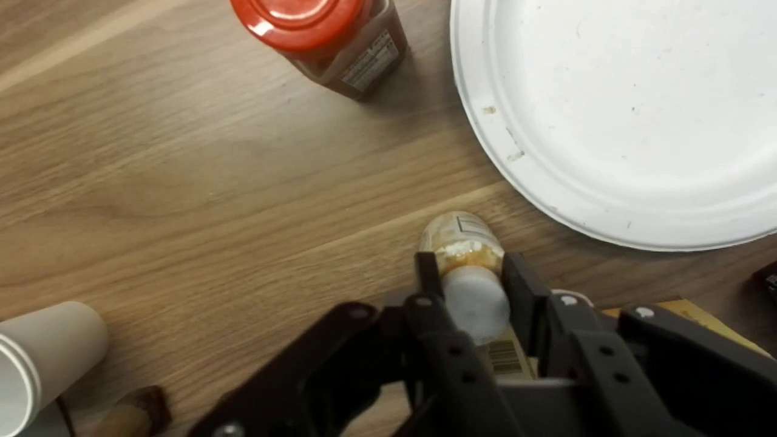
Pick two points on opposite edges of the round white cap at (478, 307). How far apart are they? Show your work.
True size ≈ 2.8 cm
Edge pixels: (461, 267), (493, 339)
Size in the image = √((493 - 461)² + (339 - 267)²) = 79 px
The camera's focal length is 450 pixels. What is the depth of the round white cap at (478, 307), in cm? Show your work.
Distance from the camera = focal length × true size / size in the image = 450 × 2.8 / 79 = 15.9 cm
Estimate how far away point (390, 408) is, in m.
0.274
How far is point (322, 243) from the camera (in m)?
0.259
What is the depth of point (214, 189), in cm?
26.1
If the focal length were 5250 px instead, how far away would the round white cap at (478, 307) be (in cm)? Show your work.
Distance from the camera = focal length × true size / size in the image = 5250 × 2.8 / 79 = 186.1 cm
